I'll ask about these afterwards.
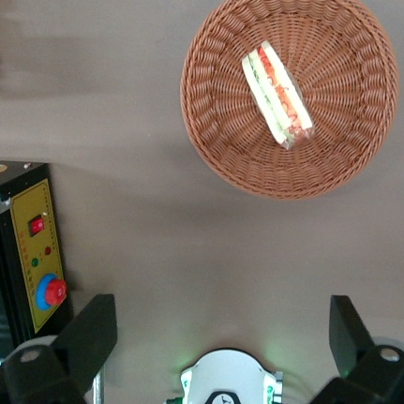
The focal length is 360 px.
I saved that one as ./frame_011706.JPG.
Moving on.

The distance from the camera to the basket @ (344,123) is 21in.
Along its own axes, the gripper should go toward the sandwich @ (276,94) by 2in right and 4in up.
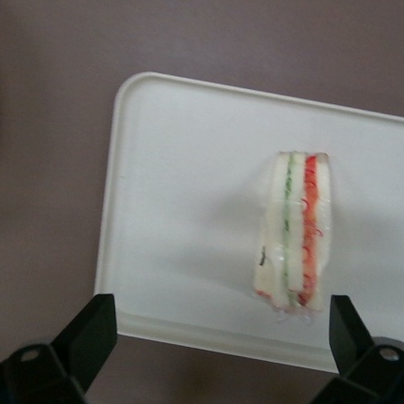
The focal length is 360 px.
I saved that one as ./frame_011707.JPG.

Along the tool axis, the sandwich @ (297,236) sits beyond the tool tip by 5in.
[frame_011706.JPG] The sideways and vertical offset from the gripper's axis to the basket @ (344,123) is 6in right and 3in up.
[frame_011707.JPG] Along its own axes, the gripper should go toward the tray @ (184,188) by 2in left and 1in up.
